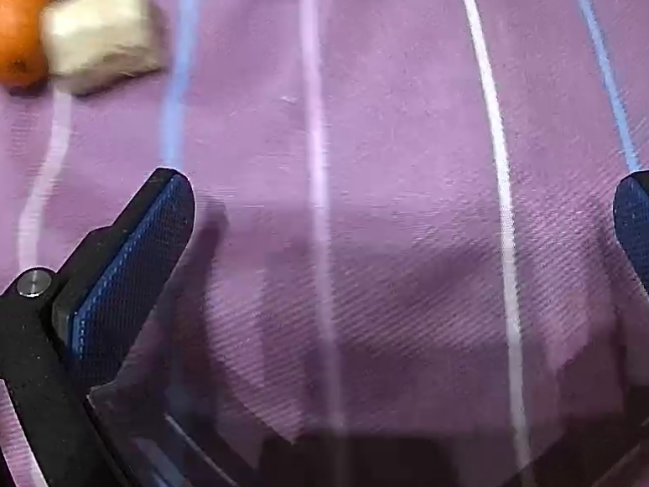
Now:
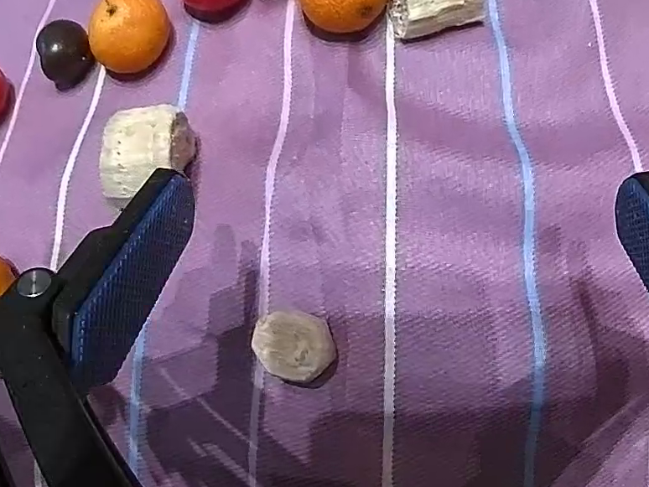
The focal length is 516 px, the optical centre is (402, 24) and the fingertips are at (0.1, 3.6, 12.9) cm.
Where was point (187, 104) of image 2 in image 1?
out of view
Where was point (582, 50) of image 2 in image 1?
[275, 108]
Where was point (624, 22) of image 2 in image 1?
[357, 60]
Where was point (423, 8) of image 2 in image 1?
[70, 60]
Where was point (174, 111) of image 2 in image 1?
out of view
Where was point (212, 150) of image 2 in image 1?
out of view
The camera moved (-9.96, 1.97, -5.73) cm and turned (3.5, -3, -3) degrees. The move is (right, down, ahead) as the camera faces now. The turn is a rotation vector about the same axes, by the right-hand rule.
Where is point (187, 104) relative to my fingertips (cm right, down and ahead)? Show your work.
Match in image 1: out of view, so can't triangulate
Depth ≈ 18.6 cm
Right of the camera ≈ -8.3 cm
Down from the camera ≈ 3.1 cm
From the fingertips = (right, down, depth) - fingertips = (-8.3, 3.1, 18.6) - (0.1, 3.6, 12.9) = (-8.4, -0.5, 5.7) cm
Would the fingertips close on that exact spot? no
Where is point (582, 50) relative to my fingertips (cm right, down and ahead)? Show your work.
Match in image 1: (275, 108)
Lens distortion: small
Corrected for the turn = (275, 108) rotated by (-3.5, 3, 3) degrees = (297, 133)
Shift in x = 297 - 582 = -285 px
Pixels from centre = 297 - 402 = -105 px
Depth = (focal length · move right - pixels from centre · move ahead) / shift = (516 · (-9.96) - (-105) · (-5.73)) / (-285) = (-5139.36 - 601.65) / (-285) = -5741.01 / (-285) = 20.1 cm
Right of the camera ≈ 7.3 cm
Down from the camera ≈ 1.1 cm
From the fingertips = (right, down, depth) - fingertips = (7.3, 1.1, 20.1) - (0.1, 3.6, 12.9) = (7.2, -2.5, 7.2) cm
Would the fingertips close on that exact spot? no
